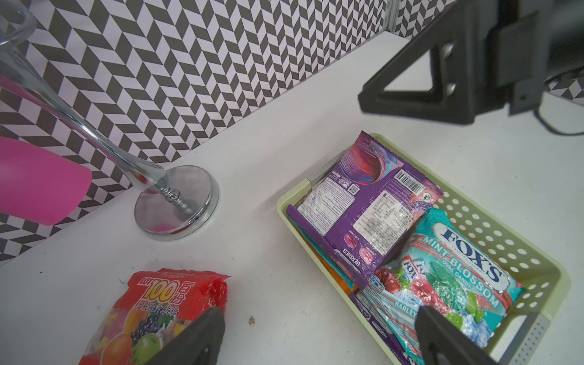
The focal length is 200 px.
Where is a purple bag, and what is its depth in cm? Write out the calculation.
Location: (357, 212)
Edges: (323, 250), (408, 163)
Size in the image = √((408 - 323)² + (250 - 163)²) = 122 px
Physical size ≈ 16.0 cm
Distance from the camera = focal length · physical size / size in the image = 200 · 16.0 / 122 = 26.2 cm
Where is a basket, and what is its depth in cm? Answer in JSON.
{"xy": [536, 270], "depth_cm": 24.4}
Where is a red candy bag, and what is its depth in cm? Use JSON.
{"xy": [167, 297], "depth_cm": 28.4}
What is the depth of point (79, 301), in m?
0.341
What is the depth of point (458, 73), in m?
0.127
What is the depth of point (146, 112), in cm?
40.1
